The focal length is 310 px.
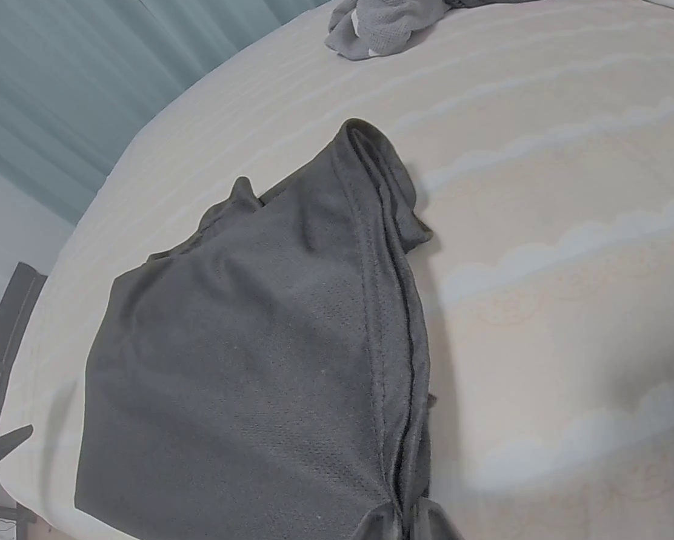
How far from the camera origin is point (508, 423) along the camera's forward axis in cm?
8.8

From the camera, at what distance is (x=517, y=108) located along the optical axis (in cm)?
18.0

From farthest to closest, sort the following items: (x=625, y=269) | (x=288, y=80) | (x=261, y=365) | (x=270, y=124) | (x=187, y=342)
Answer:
1. (x=288, y=80)
2. (x=270, y=124)
3. (x=187, y=342)
4. (x=261, y=365)
5. (x=625, y=269)

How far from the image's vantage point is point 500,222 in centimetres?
13.7

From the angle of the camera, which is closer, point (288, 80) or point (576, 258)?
point (576, 258)

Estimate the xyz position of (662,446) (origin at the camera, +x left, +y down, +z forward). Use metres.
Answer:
(-0.103, 0.051, 0.056)

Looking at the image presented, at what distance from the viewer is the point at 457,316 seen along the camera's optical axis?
122 mm

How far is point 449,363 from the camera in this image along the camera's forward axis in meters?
0.112

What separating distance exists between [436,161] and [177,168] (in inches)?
17.05

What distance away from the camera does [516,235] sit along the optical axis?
129 millimetres

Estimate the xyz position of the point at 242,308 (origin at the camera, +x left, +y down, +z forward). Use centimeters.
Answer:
(5.2, 1.9, 17.1)

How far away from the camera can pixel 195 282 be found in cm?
20.6

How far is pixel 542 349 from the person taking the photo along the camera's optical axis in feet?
0.316

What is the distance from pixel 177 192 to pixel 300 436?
0.389m

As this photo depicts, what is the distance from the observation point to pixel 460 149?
0.180 meters

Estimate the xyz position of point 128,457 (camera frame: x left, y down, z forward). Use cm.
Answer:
(14.1, 11.0, 16.5)

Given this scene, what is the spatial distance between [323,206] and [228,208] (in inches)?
4.39

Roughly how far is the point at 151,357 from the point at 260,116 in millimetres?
322

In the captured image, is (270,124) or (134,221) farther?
(134,221)

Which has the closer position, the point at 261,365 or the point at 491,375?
the point at 491,375

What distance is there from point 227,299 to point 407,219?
108mm

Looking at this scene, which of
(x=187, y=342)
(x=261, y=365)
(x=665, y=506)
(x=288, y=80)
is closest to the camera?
(x=665, y=506)

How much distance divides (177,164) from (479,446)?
55.8cm
